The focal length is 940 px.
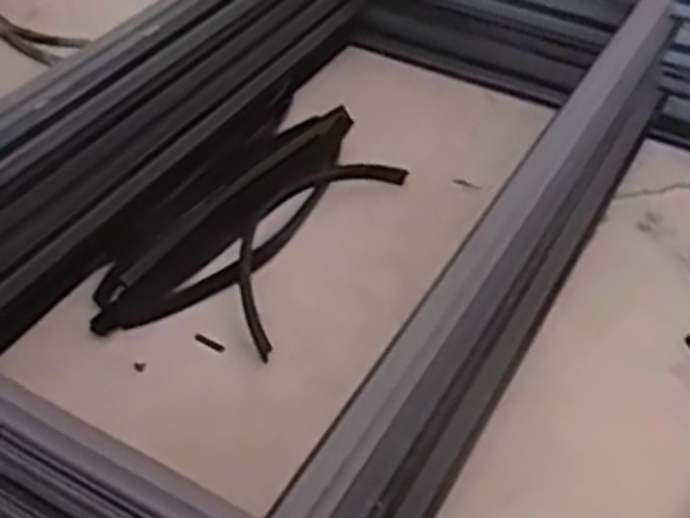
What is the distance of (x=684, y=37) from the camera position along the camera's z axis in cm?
148.5

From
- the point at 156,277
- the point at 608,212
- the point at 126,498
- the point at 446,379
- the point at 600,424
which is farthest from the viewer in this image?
the point at 608,212

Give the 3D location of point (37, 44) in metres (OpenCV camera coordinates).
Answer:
(-0.654, -0.456, 1.954)

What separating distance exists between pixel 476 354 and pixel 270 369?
12.95 inches

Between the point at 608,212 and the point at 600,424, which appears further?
the point at 608,212

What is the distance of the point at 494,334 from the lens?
3.345ft

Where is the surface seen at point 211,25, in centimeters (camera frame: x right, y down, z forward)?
(-20.3, -35.5, 141.2)

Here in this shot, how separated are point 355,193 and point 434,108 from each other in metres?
0.296

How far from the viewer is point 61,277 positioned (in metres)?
1.261

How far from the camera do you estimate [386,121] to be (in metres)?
1.607

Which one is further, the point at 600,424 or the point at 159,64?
the point at 159,64

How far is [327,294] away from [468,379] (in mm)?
371

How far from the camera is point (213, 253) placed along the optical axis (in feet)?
4.446

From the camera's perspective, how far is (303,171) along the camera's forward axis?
148.0 centimetres

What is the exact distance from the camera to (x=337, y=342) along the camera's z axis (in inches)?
48.49

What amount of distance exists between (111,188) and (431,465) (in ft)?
2.054

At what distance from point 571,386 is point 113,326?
1.956 ft

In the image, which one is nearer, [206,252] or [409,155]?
[206,252]

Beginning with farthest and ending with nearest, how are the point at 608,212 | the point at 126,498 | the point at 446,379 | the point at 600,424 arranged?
1. the point at 608,212
2. the point at 600,424
3. the point at 446,379
4. the point at 126,498

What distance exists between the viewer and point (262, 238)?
54.46 inches

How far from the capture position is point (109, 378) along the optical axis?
1.201m

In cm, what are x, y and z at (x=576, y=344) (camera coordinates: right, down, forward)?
(28.9, 10.6, 119.5)

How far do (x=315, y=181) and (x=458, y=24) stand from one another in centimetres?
56.1
